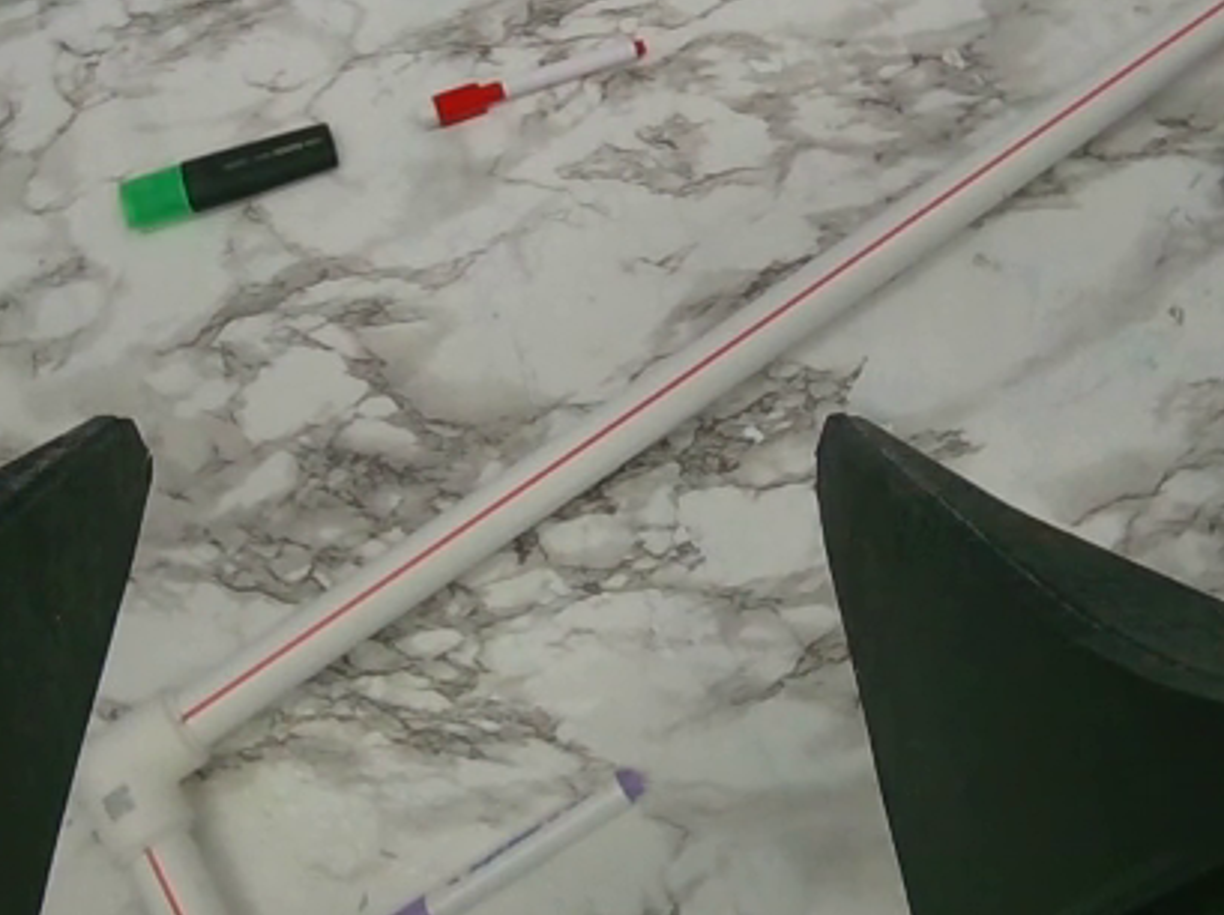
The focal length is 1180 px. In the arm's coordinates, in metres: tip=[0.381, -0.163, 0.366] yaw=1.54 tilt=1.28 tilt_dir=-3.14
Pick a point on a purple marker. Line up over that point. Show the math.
Purple marker: at (573, 820)
Spot straight below the gripper: (615, 686)
Offset right in the picture ≈ -0.017 m
Offset up in the picture ≈ -0.050 m
Picture right, in the arm's axes = (cos(yaw), sin(yaw)) = (cos(1.54), sin(1.54)) = (0.031, 1.000)
Picture up, in the arm's axes = (-sin(yaw), cos(yaw)) = (-1.000, 0.031)
Move = offset right * picture right + offset up * picture up = -0.017 * (0.031, 1.000) + (-0.050) * (-1.000, 0.031) = (0.049, -0.019) m
Target = tip + move = (0.381, -0.163) + (0.049, -0.019) = (0.430, -0.182) m
Distance to move = sqrt(0.049^2 + (-0.019)^2) = 0.053 m
Lined up before moving (within 0.02 m)? 0.053 >= 0.02, so no
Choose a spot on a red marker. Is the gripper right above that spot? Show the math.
Red marker: at (474, 100)
Spot straight below the gripper: (615, 686)
Offset right in the picture ≈ -0.059 m
Offset up in the picture ≈ 0.266 m
Picture right, in the arm's axes = (cos(yaw), sin(yaw)) = (cos(1.54), sin(1.54)) = (0.031, 1.000)
Picture up, in the arm's axes = (-sin(yaw), cos(yaw)) = (-1.000, 0.031)
Move = offset right * picture right + offset up * picture up = -0.059 * (0.031, 1.000) + 0.266 * (-1.000, 0.031) = (-0.268, -0.051) m
Target = tip + move = (0.381, -0.163) + (-0.268, -0.051) = (0.113, -0.214) m
Distance to move = sqrt((-0.268)^2 + (-0.051)^2) = 0.273 m
Lined up (within 0.02 m)? 0.273 >= 0.02, so no
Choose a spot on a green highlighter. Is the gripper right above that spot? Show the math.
Green highlighter: at (219, 177)
Spot straight below the gripper: (615, 686)
Offset right in the picture ≈ -0.181 m
Offset up in the picture ≈ 0.230 m
Picture right, in the arm's axes = (cos(yaw), sin(yaw)) = (cos(1.54), sin(1.54)) = (0.031, 1.000)
Picture up, in the arm's axes = (-sin(yaw), cos(yaw)) = (-1.000, 0.031)
Move = offset right * picture right + offset up * picture up = -0.181 * (0.031, 1.000) + 0.230 * (-1.000, 0.031) = (-0.236, -0.174) m
Target = tip + move = (0.381, -0.163) + (-0.236, -0.174) = (0.145, -0.337) m
Distance to move = sqrt((-0.236)^2 + (-0.174)^2) = 0.293 m
Lined up (within 0.02 m)? 0.293 >= 0.02, so no
